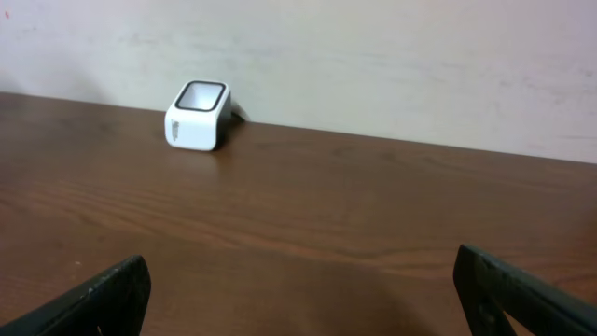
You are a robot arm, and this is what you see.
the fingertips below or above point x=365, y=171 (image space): below
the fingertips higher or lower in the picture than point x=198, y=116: lower
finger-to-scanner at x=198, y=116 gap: 16.6 in
